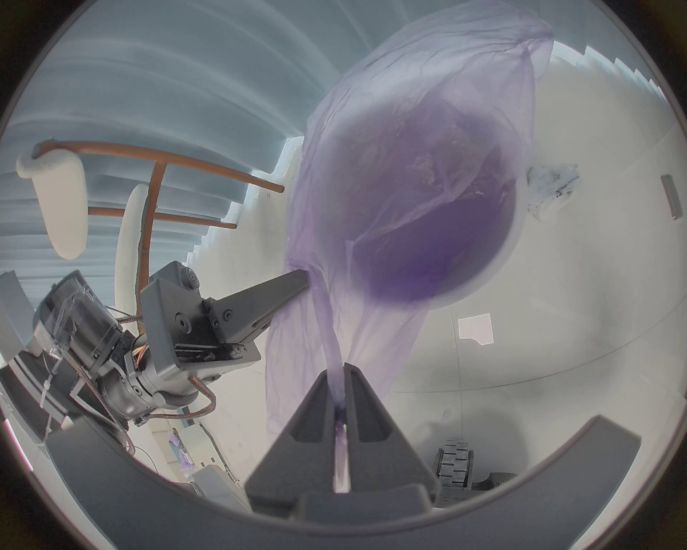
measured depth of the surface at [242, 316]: 10 cm.
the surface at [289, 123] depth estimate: 41 cm.
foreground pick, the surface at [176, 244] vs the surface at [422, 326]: The surface at [422, 326].
